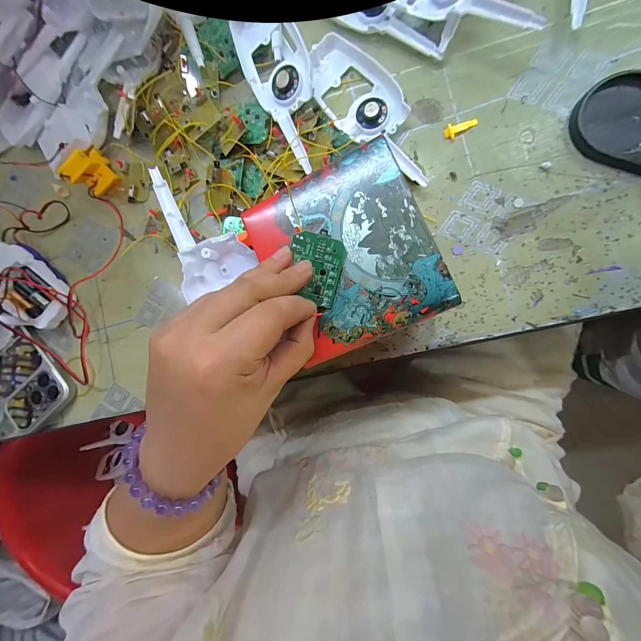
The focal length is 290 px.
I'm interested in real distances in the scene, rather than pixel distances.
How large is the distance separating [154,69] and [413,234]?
0.345 metres

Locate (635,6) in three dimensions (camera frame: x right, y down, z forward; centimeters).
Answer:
(25.6, -25.4, 23.1)

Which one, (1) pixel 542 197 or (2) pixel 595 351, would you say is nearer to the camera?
(1) pixel 542 197

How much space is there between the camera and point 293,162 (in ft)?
0.868

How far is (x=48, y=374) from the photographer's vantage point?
0.326m

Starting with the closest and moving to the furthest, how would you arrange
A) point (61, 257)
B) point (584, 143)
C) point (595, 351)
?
point (584, 143) → point (61, 257) → point (595, 351)

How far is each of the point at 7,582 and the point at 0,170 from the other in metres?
0.884

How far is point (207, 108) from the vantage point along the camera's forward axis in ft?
0.949

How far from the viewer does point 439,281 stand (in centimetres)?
16.9

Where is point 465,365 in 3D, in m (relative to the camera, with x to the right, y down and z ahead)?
(0.189, 0.059, 0.371)

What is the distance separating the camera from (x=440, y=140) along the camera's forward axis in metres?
0.260

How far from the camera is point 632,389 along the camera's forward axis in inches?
26.23

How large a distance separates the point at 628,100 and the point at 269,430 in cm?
49.3

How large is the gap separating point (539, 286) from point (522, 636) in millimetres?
227

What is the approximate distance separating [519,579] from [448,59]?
39.6 cm

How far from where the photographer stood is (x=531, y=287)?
0.242 meters

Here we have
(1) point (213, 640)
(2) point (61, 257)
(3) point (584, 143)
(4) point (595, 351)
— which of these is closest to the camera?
(1) point (213, 640)

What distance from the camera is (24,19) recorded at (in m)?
0.285

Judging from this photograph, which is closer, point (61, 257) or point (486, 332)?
point (486, 332)

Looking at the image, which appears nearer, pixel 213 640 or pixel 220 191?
pixel 213 640

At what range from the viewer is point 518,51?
24.8 centimetres

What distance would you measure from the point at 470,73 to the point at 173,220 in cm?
28.8

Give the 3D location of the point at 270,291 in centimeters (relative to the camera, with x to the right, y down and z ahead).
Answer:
(-2.6, -1.5, 14.9)
